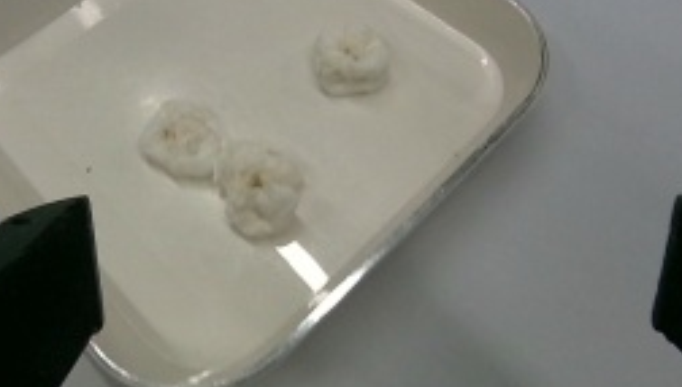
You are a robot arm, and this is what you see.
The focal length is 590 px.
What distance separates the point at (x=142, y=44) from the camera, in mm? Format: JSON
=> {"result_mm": 193}
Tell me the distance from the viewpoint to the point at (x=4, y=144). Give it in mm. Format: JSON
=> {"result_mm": 175}
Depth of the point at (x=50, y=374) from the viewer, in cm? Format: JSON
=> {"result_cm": 7.5}
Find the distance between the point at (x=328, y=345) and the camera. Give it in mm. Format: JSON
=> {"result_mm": 149}
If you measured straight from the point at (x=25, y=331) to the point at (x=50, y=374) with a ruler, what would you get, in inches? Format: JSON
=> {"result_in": 0.3}
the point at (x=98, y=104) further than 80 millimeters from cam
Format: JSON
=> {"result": true}
